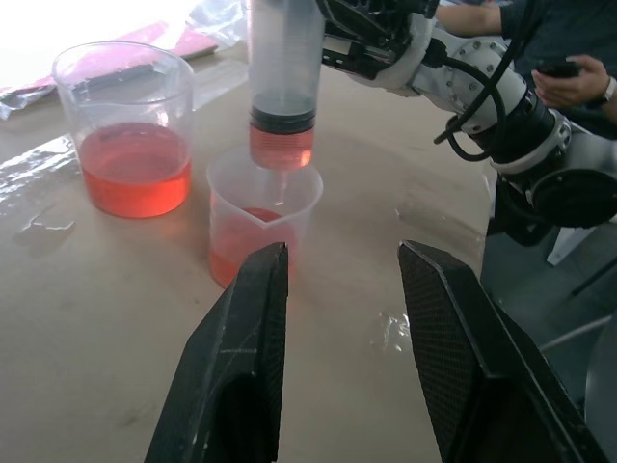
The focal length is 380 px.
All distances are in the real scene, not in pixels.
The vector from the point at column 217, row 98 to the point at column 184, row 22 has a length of 15.8 cm.
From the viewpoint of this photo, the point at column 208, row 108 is 42.1 cm away.
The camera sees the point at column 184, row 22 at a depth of 50.6 cm.
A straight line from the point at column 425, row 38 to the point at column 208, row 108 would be 25.9 cm long.
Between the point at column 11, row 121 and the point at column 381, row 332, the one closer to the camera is the point at column 381, row 332.
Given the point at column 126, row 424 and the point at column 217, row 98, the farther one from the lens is the point at column 217, row 98.
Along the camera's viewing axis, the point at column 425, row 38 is 24.0 cm out.
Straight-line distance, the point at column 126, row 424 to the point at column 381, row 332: 16.5 cm.
